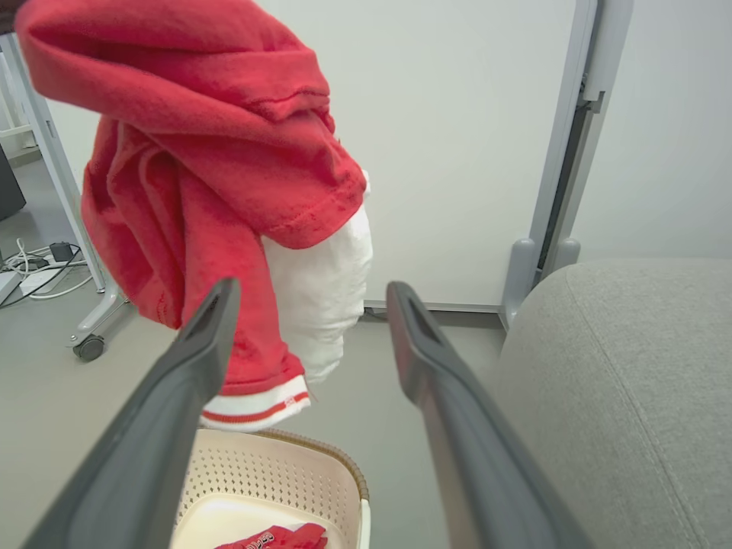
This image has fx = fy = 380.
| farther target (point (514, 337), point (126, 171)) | point (514, 337) |
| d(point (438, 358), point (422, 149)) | 26 inches |
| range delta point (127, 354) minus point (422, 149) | 5 inches |
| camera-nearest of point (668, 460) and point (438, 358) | point (438, 358) |
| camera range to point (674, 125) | 25 inches |
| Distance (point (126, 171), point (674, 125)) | 31 inches |
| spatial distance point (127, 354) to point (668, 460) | 37 inches |
